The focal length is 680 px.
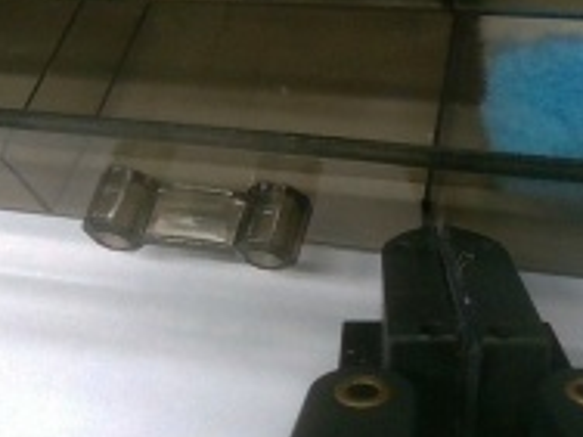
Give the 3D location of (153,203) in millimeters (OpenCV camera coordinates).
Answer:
(-20, -2, 102)

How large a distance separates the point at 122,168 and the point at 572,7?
65 millimetres

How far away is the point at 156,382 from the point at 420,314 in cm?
5.7

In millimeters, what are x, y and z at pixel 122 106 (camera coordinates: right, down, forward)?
(-33, -22, 140)

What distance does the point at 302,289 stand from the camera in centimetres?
11.3

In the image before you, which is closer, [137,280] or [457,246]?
[457,246]

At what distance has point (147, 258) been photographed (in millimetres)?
128

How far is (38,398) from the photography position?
11.8cm

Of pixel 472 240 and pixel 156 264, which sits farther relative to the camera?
pixel 156 264

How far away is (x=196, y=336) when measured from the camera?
0.118 meters

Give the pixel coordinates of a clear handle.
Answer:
[193,215]

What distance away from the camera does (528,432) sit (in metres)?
0.072

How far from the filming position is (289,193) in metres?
0.097

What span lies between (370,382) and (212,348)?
0.052 metres

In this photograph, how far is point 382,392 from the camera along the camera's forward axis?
68mm

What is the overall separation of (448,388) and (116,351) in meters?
0.067

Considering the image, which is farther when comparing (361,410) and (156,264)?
(156,264)

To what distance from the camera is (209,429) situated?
0.359 ft
